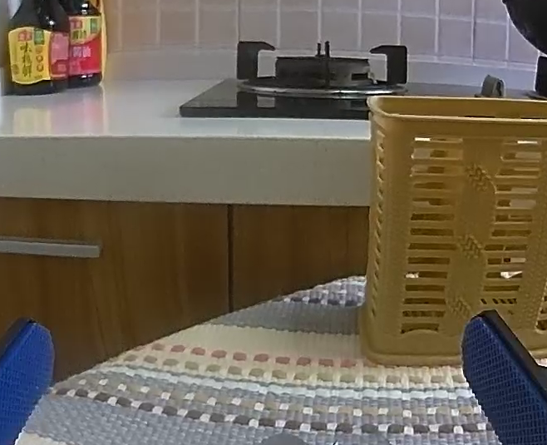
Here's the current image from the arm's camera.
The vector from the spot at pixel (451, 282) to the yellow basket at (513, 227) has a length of 45 mm.
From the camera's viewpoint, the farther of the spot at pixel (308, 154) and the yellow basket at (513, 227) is the spot at pixel (308, 154).
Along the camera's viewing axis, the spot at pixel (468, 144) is 234 mm out.
